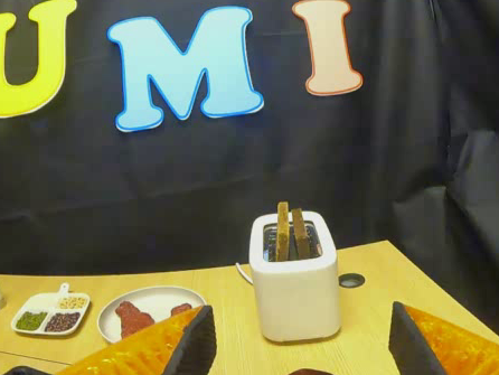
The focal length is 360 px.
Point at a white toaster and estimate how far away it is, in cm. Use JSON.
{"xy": [294, 291], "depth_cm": 45.0}
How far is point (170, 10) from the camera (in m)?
0.79
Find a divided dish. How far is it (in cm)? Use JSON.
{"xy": [52, 312], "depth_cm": 51.2}
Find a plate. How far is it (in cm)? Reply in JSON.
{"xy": [148, 308], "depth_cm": 56.8}
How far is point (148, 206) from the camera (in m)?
0.83
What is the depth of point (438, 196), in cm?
90.2
